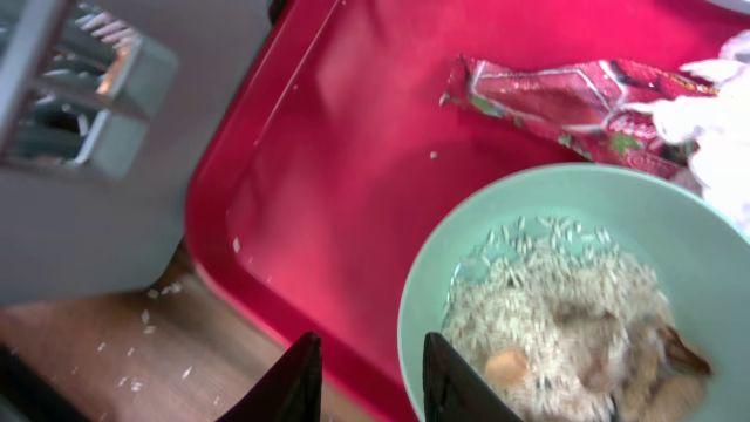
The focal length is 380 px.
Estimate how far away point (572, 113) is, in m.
0.16
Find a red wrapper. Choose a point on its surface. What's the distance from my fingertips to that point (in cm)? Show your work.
Where the fingertips would meet: pixel (370, 349), depth ≈ 9.5 cm
Red wrapper: pixel (564, 101), depth ≈ 15.6 cm
Ahead = object depth - fingertip depth = 15.6 - 9.5 = 6.1 cm
Right of the fingertips ≈ 8.0 cm
Down from the fingertips ≈ -8.0 cm
Straight-line distance = √(ahead² + right² + down²) = √(6.1² + 8.0² + (-8.0)²) = 12.9 cm
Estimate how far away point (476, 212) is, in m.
0.16
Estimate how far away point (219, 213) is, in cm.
20.6
